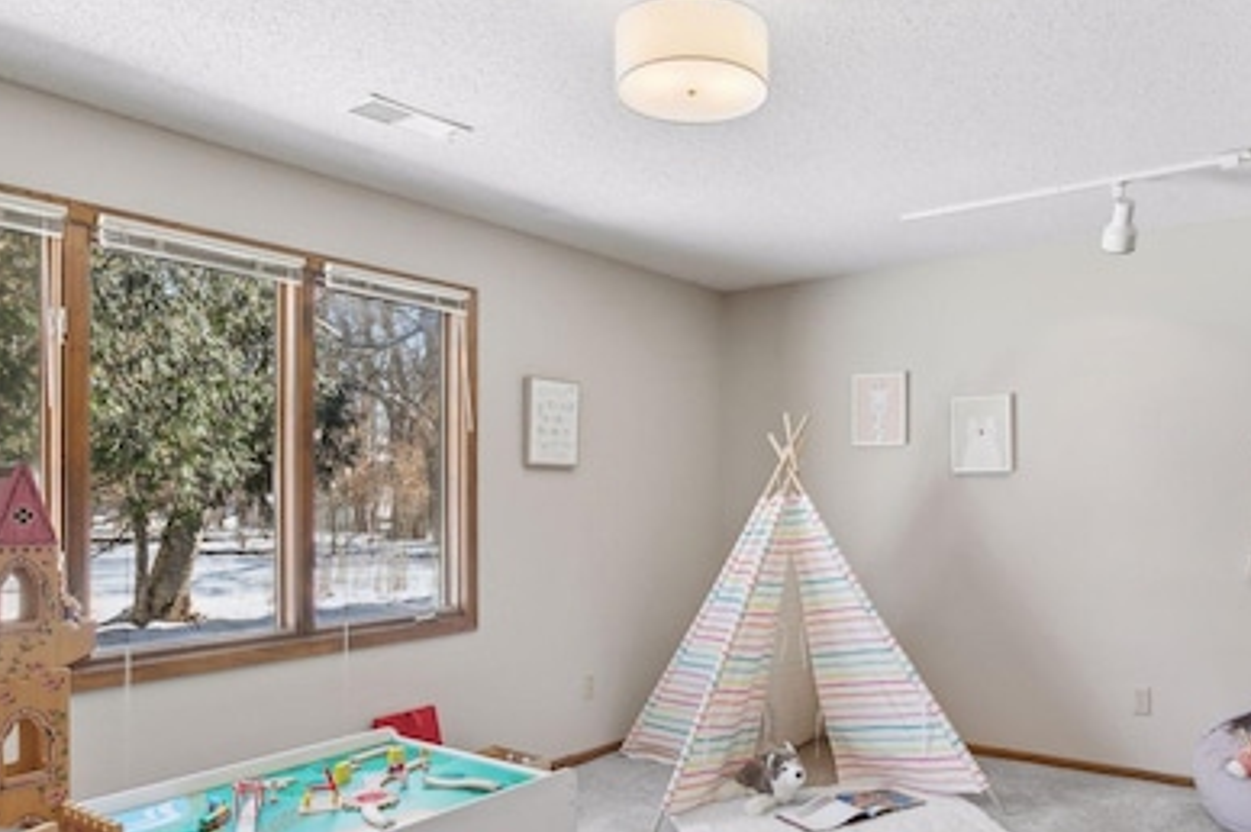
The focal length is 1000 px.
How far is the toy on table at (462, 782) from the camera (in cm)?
287.3
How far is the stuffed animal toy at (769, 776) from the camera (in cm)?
378.9
